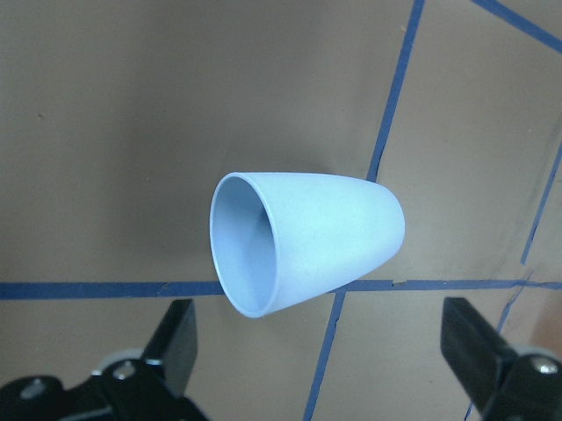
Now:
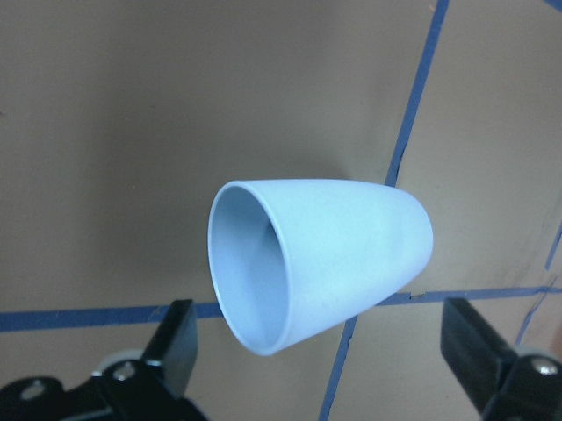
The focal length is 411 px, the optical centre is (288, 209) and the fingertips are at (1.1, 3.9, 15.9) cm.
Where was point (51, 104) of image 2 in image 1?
[80, 108]
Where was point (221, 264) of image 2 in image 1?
[221, 244]
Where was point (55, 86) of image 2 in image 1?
[84, 93]
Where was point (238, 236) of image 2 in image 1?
[236, 221]
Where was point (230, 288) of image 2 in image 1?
[229, 266]
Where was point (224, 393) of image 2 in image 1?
[223, 366]
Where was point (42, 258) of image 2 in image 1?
[68, 238]
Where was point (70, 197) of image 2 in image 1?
[93, 187]
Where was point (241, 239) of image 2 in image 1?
[238, 223]
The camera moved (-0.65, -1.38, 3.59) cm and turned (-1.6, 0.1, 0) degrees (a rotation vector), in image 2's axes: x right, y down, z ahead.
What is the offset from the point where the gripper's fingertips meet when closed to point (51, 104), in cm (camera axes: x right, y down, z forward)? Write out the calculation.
Same point in image 1: (80, 108)
Lens distortion: small
Without the rotation = (80, 108) rotated by (1.6, -0.1, 0) degrees = (78, 96)
Shift in x = 78 - 51 = 27 px
Pixels from centre = 78 - 288 = -210 px
Depth = (focal length × move right - pixels from centre × move ahead) / shift = (411 × (-0.65) - (-210) × 3.59) / 27 = (-267.15 - (-753.9)) / 27 = 486.75 / 27 = 18.0 cm
Right of the camera = (x - centre x) × depth / focal length = (51 - 288) × 18.0 / 411 = -10.4 cm
Down from the camera = (y - centre y) × depth / focal length = (104 - 209) × 18.0 / 411 = -4.6 cm
From the fingertips = (right, down, depth) - fingertips = (-10.4, -4.6, 18.0) - (1.1, 3.9, 15.9) = (-11.5, -8.5, 2.1) cm
If I closed now, would that point be between the fingertips? no
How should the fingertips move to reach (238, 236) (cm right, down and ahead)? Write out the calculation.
Same point in image 1: (236, 221)
Lens distortion: small
Without the rotation = (236, 221) rotated by (1.6, -0.1, 0) degrees = (235, 210)
Shift in y = 210 - 236 = -26 px
Pixels from centre = 210 - 209 = 1 px
Depth = (focal length × move down - pixels from centre × move ahead) / shift = (411 × (-1.38) - 1 × 3.59) / (-26) = (-567.18 - 3.59) / (-26) = -570.77 / (-26) = 22.0 cm
Right of the camera = (x - centre x) × depth / focal length = (238 - 288) × 22.0 / 411 = -2.7 cm
Down from the camera = (y - centre y) × depth / focal length = (236 - 209) × 22.0 / 411 = 1.4 cm
From the fingertips = (right, down, depth) - fingertips = (-2.7, 1.4, 22.0) - (1.1, 3.9, 15.9) = (-3.8, -2.5, 6.1) cm
If I closed now, would that point be between the fingertips? no
